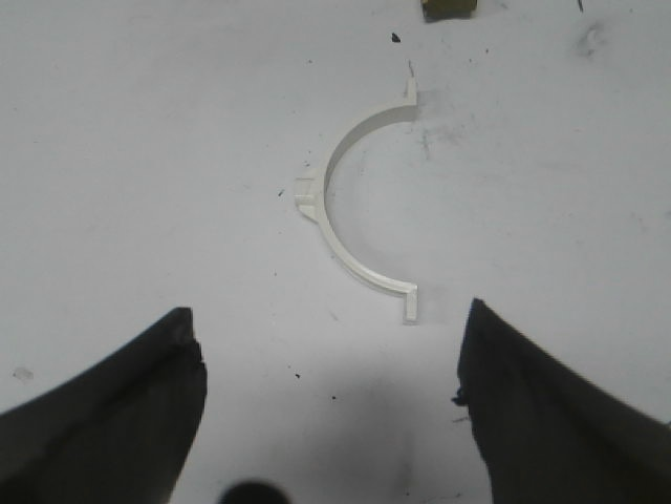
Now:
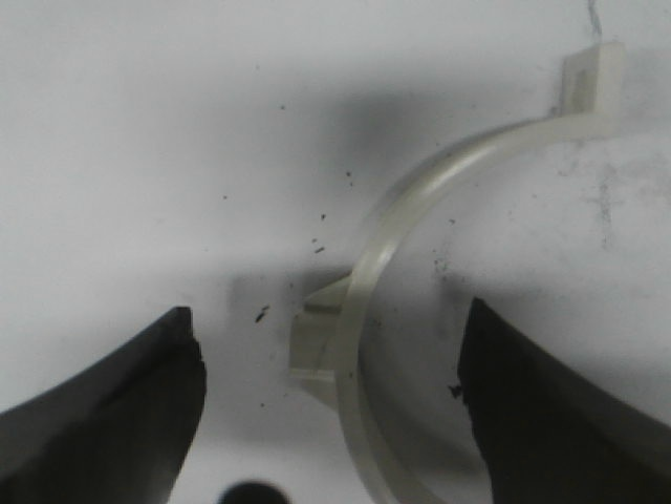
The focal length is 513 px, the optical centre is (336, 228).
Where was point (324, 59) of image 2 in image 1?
[309, 94]
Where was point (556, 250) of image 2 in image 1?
[407, 162]
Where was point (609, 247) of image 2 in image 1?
[429, 159]
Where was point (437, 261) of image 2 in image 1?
[358, 169]
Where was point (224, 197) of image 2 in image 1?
[266, 147]
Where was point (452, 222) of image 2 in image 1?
[363, 153]
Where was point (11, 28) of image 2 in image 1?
[179, 86]
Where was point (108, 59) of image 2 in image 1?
[220, 97]
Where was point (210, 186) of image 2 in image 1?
[259, 143]
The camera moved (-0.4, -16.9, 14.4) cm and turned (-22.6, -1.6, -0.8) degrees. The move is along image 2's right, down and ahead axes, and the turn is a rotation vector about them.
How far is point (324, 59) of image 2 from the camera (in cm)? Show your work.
In image 1: (309, 94)
Lens distortion: small
With the camera's turn undone = (309, 94) rotated by (22.6, 1.6, 0.8) degrees = (323, -162)
Disparity in y = -162 − 59 = -221 px
Pixels from centre = -162 − 228 = -390 px
Depth = (focal length × move down − pixels from centre × move ahead) / disparity = (513 × (-16.9) − (-390) × 14.4) / (-221) = (-8669.7 − (-5616)) / (-221) = -3053.7 / (-221) = 13.8 cm
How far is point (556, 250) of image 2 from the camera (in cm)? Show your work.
In image 1: (407, 162)
Lens distortion: small
With the camera's turn undone = (407, 162) rotated by (22.6, 1.6, 0.8) degrees = (436, -67)
Disparity in y = -67 − 250 = -317 px
Pixels from centre = -67 − 228 = -295 px
Depth = (focal length × move down − pixels from centre × move ahead) / disparity = (513 × (-16.9) − (-295) × 14.4) / (-317) = (-8669.7 − (-4248)) / (-317) = -4421.7 / (-317) = 13.9 cm
